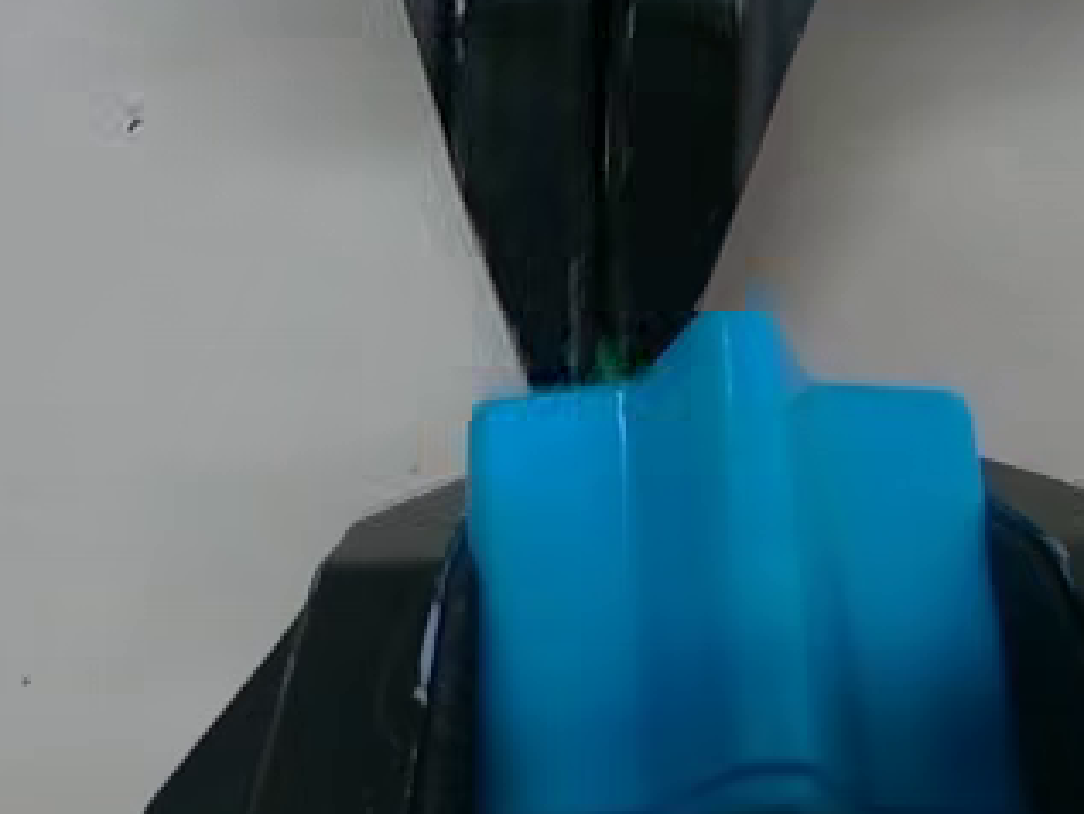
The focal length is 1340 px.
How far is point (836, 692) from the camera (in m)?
0.072
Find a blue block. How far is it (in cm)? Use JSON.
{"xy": [730, 548], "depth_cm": 7.2}
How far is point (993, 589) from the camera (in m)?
0.078
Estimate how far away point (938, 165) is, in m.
0.114
